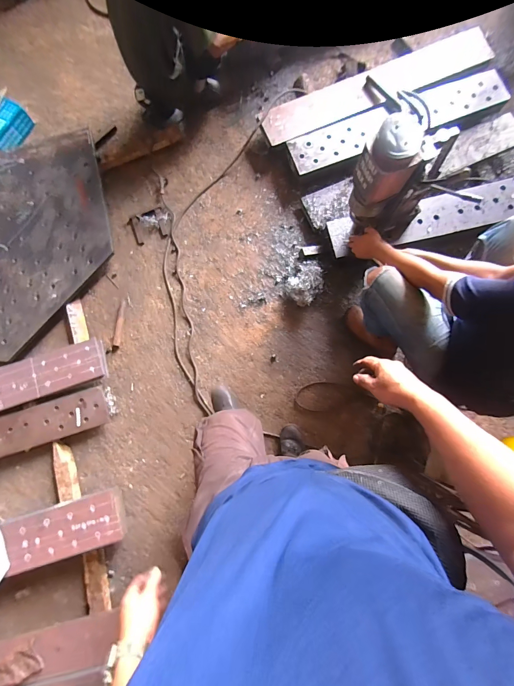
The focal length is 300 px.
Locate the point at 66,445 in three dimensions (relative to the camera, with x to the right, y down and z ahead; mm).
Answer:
(-869, 465, 1358)

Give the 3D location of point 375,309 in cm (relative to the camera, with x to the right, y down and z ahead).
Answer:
(40.9, -11.4, 102.8)

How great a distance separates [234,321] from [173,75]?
1.12m

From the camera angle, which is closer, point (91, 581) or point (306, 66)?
point (91, 581)

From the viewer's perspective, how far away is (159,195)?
1496 millimetres

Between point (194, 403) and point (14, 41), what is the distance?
2229mm

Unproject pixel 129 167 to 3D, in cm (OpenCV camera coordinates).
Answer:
(-64.3, -88.9, 150.9)

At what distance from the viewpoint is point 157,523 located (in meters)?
1.32

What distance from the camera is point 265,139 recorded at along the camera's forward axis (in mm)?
1460

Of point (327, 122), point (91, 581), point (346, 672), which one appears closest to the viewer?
point (346, 672)

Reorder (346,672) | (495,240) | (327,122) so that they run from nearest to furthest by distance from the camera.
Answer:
1. (346,672)
2. (495,240)
3. (327,122)

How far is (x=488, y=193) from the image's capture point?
4.320 feet

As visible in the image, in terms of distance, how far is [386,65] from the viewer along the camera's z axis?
147.9cm

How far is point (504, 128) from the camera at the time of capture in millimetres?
1380

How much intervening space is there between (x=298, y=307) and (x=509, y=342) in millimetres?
810

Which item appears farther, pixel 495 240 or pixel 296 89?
pixel 296 89

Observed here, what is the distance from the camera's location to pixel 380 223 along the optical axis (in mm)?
1208

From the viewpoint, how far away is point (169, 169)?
1.51 m

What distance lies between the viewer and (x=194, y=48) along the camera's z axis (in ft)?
4.19

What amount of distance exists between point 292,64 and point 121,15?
0.85m

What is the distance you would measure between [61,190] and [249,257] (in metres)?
0.97

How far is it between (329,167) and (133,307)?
1.17 meters
